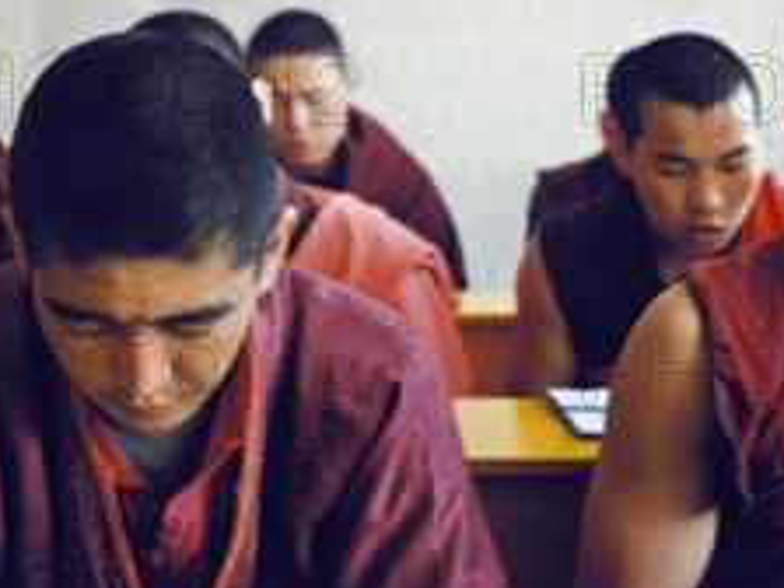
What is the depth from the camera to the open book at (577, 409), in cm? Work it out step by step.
Edges: (546, 399), (609, 399)
True size parallel to the image plane ≈ 9.5 cm
Apparent size = 609 - 546 = 63 px
Focal length ≈ 1830 px
Distance = focal length · true size / apparent size = 1830 · 9.5 / 63 = 276.0 cm
